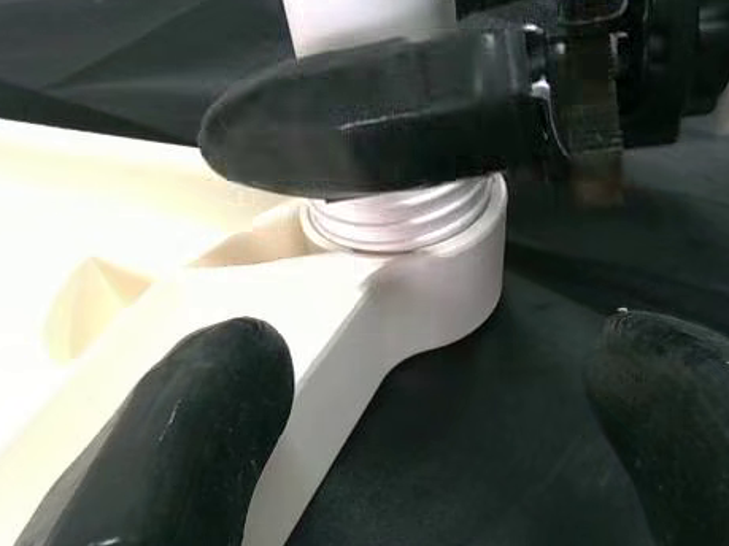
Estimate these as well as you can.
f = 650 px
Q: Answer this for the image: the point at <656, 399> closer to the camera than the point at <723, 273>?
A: Yes
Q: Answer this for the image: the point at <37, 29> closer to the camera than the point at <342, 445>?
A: No
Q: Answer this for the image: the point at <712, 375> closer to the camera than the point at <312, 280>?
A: Yes
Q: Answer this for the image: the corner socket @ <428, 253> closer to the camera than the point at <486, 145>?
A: No
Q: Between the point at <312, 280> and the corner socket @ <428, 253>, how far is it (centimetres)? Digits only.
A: 2.6
